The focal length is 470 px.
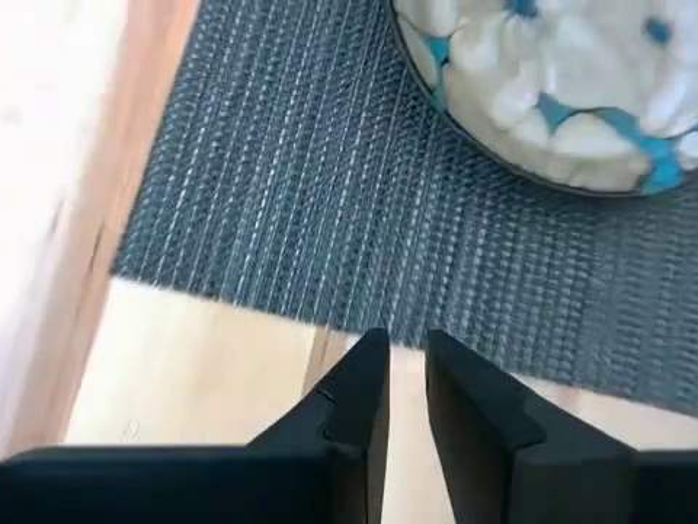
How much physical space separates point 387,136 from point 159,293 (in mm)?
131

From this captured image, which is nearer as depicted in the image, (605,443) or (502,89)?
(605,443)

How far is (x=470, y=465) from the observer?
74 millimetres

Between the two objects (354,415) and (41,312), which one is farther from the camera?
(41,312)

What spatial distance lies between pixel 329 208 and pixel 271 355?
7.4 centimetres

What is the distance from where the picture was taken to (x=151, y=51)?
0.228m

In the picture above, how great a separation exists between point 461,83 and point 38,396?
238 mm

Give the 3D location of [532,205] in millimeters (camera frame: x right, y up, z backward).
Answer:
(96, 29, -243)

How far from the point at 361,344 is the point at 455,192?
0.158 m

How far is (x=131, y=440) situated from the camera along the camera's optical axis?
8.00 inches

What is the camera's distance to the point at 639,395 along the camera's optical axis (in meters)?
0.235

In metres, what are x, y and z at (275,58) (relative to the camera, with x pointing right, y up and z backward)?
(-0.036, 0.100, -0.234)

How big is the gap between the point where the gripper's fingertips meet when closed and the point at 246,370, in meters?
0.123

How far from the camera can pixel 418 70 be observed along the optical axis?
216 mm

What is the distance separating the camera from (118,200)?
21.6 centimetres

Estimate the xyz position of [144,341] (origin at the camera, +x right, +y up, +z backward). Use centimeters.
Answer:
(-9.0, -3.5, -20.9)

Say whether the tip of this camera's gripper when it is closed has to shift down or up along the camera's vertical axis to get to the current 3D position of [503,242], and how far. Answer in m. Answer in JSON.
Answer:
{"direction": "up", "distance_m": 0.031}

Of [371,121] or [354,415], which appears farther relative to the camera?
[371,121]

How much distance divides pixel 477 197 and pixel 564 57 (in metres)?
0.089

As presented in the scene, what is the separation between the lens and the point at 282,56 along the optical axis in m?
0.236

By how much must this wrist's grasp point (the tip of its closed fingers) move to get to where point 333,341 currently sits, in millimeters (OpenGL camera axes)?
(-21, -16, -110)

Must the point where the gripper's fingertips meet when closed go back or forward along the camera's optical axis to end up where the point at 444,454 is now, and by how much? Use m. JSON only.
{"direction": "back", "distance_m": 0.020}

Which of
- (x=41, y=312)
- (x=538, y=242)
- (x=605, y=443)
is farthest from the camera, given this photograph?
(x=538, y=242)

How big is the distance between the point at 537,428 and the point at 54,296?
21.2 centimetres

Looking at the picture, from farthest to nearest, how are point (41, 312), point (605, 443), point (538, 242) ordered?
point (538, 242) → point (41, 312) → point (605, 443)

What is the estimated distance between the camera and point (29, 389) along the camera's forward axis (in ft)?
0.661

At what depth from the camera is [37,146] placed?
0.216 m
